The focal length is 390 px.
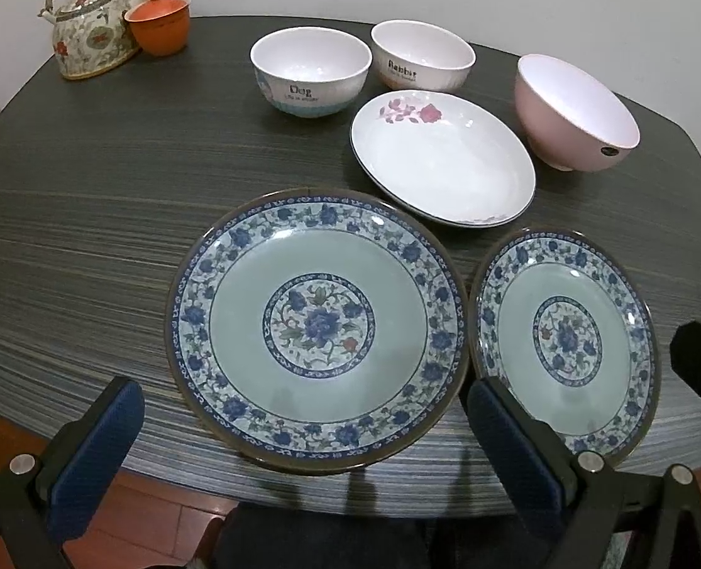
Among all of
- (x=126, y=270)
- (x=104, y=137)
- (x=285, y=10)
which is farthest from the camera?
(x=285, y=10)

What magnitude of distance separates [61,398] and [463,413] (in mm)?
273

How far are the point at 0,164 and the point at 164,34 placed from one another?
257mm

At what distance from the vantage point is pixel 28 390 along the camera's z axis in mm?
201

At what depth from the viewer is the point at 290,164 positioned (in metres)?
0.324

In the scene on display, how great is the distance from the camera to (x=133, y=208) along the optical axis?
28.4 centimetres

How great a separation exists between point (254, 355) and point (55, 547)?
19.3cm

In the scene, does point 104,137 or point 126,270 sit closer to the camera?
point 126,270

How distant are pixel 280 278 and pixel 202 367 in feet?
0.262

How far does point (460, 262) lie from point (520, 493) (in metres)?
0.231

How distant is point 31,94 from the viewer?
1.175 feet

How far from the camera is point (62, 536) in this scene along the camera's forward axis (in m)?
0.050

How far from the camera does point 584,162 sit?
1.003 feet

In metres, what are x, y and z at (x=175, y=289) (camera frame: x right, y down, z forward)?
(-0.112, 0.004, 0.231)

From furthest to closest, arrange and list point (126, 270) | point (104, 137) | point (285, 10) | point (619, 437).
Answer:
1. point (285, 10)
2. point (104, 137)
3. point (126, 270)
4. point (619, 437)

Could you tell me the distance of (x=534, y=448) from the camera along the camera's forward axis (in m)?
0.075

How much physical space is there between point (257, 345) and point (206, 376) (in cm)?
3.8

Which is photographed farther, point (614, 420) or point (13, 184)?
point (13, 184)

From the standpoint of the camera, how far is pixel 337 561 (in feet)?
0.642

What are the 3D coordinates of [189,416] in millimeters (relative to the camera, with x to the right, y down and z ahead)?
(-97, 83, 216)

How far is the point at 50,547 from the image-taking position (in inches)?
1.51

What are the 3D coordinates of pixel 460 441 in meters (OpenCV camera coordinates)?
(0.073, 0.101, 0.230)

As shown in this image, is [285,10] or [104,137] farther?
[285,10]
